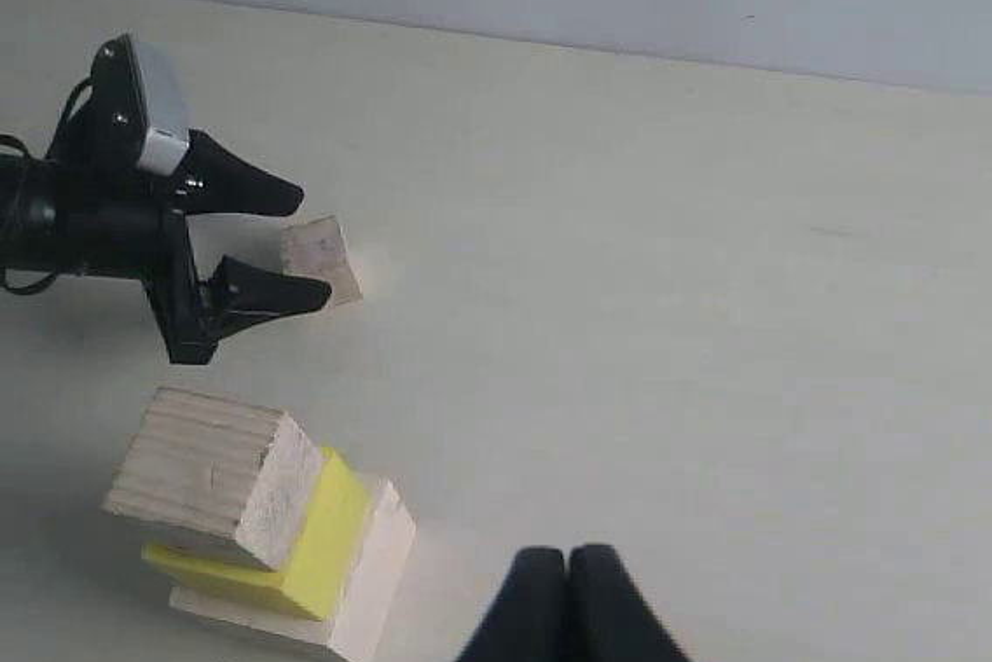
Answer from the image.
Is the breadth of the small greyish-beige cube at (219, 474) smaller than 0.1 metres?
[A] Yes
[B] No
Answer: [A] Yes
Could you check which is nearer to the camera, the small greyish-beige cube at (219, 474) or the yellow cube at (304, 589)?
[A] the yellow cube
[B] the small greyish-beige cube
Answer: [B] the small greyish-beige cube
